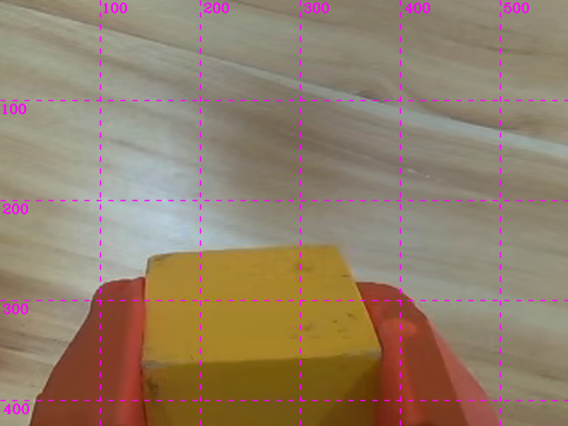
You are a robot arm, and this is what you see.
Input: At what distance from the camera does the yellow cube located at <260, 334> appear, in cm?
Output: Its depth is about 11.5cm.
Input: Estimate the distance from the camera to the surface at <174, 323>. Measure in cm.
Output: Its depth is about 11.7cm.
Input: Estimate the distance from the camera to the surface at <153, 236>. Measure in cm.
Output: I'd say 24.5cm.
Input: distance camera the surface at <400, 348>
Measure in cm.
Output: 11.7cm or so.
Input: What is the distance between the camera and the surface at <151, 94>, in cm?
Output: Estimated at 23.4cm.
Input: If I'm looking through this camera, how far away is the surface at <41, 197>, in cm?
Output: 24.0cm or so.
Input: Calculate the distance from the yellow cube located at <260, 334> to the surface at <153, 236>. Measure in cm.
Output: About 13.7cm apart.
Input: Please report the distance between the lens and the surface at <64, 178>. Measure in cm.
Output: 23.9cm, roughly.
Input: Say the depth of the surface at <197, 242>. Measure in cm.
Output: It's about 24.6cm away.
